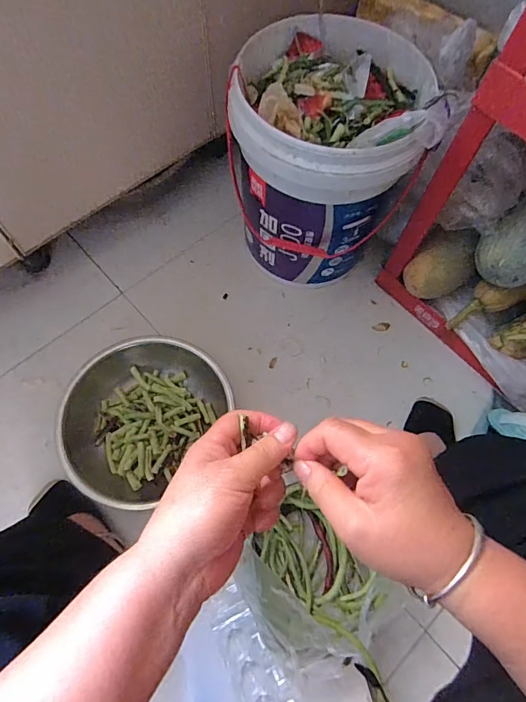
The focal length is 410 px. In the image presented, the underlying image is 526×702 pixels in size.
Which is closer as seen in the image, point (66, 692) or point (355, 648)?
point (66, 692)

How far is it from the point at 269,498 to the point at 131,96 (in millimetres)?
764

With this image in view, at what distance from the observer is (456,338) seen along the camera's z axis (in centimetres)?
81.9

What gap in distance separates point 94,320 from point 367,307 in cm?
56.0

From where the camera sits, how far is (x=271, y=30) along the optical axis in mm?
678

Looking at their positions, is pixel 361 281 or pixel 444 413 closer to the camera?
pixel 444 413

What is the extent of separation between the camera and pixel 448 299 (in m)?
0.808

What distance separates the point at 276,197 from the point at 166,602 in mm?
600

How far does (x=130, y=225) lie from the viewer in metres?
0.919

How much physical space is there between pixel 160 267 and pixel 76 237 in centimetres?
19.6

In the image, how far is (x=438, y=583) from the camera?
232 mm

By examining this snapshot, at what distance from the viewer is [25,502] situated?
26.84 inches

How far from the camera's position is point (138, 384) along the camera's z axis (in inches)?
29.48

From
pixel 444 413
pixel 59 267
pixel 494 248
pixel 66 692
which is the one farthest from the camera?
pixel 59 267

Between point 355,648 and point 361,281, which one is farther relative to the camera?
point 361,281

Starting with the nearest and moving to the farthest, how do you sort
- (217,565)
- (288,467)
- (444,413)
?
(217,565) → (288,467) → (444,413)

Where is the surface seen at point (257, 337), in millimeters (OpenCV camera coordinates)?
(-11, -27, 819)

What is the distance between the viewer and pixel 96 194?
791mm

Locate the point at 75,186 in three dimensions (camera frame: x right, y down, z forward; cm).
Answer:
(-34.1, -29.8, 75.6)

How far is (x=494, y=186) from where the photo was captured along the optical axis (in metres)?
0.652

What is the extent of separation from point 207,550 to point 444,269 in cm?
71.1

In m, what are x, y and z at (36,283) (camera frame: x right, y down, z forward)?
(-0.469, -0.140, 0.857)

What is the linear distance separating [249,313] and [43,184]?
1.396 ft
